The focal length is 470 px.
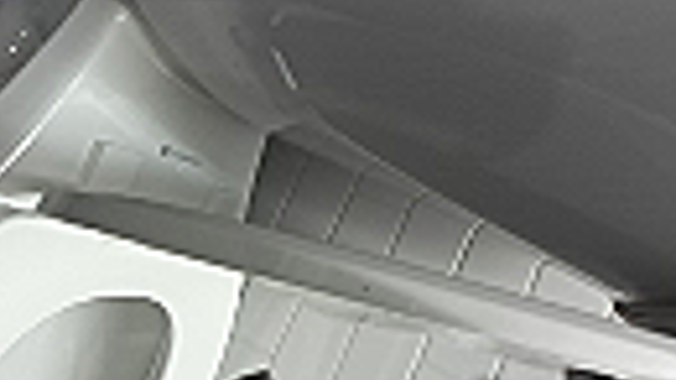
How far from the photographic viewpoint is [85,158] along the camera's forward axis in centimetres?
33.8

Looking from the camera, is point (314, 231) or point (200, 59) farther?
point (314, 231)

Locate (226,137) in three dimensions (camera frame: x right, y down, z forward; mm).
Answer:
(-111, -52, 464)

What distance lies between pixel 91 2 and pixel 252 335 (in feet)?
1.50

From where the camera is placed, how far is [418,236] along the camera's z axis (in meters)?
0.62

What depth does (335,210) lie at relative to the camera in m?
0.66

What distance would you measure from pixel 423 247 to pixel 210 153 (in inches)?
12.25

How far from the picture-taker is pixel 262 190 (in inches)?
27.19

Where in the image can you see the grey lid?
(481, 70)

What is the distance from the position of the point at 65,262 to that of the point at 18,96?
11.9 centimetres

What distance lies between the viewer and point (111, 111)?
0.35m

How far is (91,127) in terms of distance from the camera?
1.108 feet

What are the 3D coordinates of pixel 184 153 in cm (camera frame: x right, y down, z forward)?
(-13.9, -3.3, 42.2)

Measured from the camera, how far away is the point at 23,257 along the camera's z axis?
0.990 feet

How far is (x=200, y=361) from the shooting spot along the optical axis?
506 millimetres

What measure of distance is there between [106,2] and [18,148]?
121mm

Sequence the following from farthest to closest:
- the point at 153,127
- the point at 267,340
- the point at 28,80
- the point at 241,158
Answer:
the point at 267,340
the point at 241,158
the point at 153,127
the point at 28,80

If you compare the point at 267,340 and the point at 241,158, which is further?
the point at 267,340
